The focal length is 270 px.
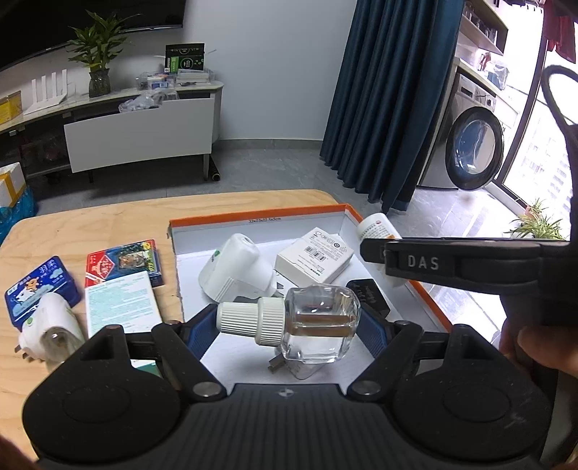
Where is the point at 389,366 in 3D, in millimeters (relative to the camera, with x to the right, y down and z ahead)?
(30, 35, 70)

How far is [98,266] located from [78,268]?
0.05 m

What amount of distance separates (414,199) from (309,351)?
1.58 m

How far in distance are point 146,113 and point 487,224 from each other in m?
2.06

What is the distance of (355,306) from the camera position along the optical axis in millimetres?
131

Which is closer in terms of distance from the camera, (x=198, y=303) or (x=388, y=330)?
(x=388, y=330)

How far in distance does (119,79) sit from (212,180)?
784 mm

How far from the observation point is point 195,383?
0.06 meters

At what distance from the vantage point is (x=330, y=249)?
1.018ft

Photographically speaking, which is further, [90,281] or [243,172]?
[243,172]

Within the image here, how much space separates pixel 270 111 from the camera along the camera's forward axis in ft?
4.81

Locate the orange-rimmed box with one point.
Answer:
(260,217)

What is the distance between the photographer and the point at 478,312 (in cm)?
89.5

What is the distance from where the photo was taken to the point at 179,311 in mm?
248

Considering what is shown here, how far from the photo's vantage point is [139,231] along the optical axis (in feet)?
1.07

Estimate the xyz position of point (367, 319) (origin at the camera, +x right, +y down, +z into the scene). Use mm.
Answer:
(39, 34, 123)

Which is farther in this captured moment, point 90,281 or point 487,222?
point 487,222

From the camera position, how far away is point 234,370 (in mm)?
212
